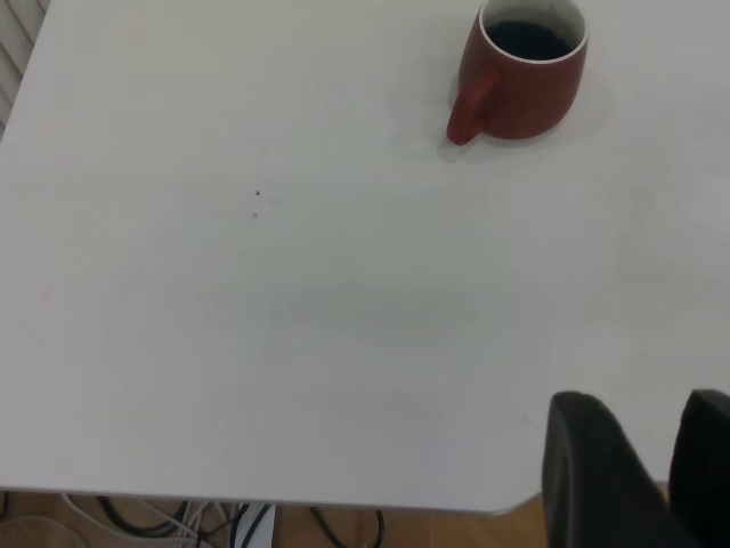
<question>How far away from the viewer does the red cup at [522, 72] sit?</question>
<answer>49.3 cm</answer>
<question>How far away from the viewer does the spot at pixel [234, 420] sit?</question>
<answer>46.3 cm</answer>
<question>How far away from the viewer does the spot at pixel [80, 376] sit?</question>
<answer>47.7 cm</answer>
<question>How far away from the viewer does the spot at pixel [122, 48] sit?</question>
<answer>60.2 cm</answer>
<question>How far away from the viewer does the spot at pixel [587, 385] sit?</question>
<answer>47.3 cm</answer>
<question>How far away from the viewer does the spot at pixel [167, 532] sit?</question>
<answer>125.6 cm</answer>
